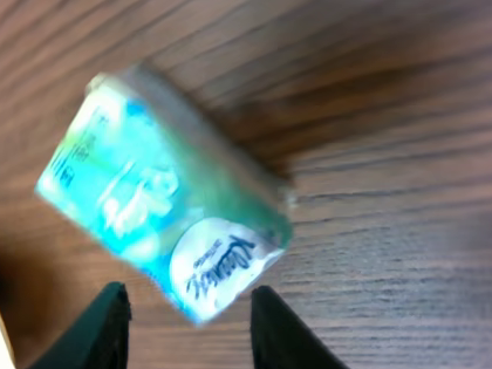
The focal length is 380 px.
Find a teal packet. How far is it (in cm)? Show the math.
Pixel: (149, 179)
Edge pixels: (76, 116), (263, 270)
Size in pixels = sqrt((263 - 76)^2 + (270 - 116)^2) = 242 px
Physical size ≈ 6.7 cm
Depth = focal length * physical size / size in pixels = 380 * 6.7 / 242 = 10.5 cm
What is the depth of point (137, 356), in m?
0.181
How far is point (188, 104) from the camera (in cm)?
12.9
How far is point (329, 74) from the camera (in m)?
0.112
